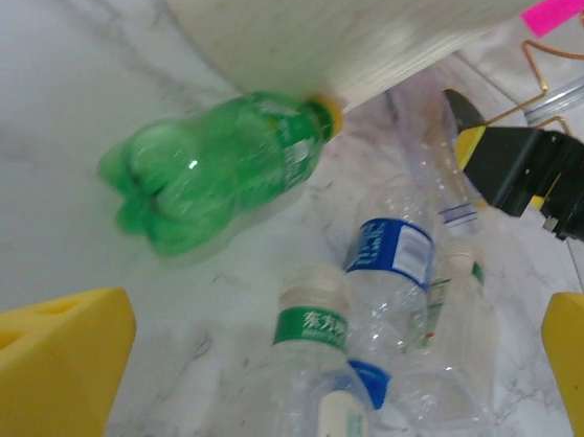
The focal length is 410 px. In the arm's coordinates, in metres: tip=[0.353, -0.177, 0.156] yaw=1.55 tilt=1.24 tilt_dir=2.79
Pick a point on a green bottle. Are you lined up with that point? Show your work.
Green bottle: at (186, 175)
Spot straight below the gripper: (126, 375)
Offset right in the picture ≈ -0.015 m, after correcting for the viewing angle (in raw pixels, the point is right of the landing spot)
Offset up in the picture ≈ 0.072 m
Picture right, in the arm's axes = (cos(yaw), sin(yaw)) = (cos(1.55), sin(1.55)) = (0.021, 1.000)
Picture up, in the arm's axes = (-sin(yaw), cos(yaw)) = (-1.000, 0.021)
Move = offset right × picture right + offset up × picture up = -0.015 × (0.021, 1.000) + 0.072 × (-1.000, 0.021) = (-0.072, -0.013) m
Goal = tip + move = (0.353, -0.177) + (-0.072, -0.013) = (0.281, -0.190) m
Length of the move = √((-0.072)² + (-0.013)²) = 0.073 m
Lined up (within 0.02 m)? 0.073 ≥ 0.02, so no
